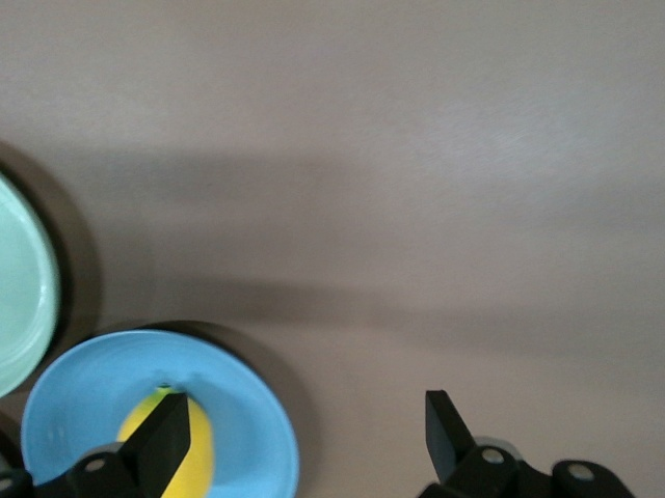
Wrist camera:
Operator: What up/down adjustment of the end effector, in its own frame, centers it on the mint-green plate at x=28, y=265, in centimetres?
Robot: It's 3.7 cm up in the gripper's frame.
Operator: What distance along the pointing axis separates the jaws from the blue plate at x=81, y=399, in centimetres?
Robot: The blue plate at x=81, y=399 is 12.5 cm ahead.
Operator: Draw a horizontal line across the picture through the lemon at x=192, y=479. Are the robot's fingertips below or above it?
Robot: In the picture, the robot's fingertips are above the lemon at x=192, y=479.
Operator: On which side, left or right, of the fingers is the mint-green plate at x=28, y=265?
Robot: The mint-green plate at x=28, y=265? left.
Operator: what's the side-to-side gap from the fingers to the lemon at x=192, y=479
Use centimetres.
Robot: It comes to 8.2 cm to the left.
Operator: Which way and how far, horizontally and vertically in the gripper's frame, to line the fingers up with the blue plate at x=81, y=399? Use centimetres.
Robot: Move 17.5 cm to the left and 6.5 cm down.
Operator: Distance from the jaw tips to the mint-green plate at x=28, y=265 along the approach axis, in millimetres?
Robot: Roughly 116 mm ahead of the tips.
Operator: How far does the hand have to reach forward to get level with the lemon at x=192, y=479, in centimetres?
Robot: 8.8 cm or so.
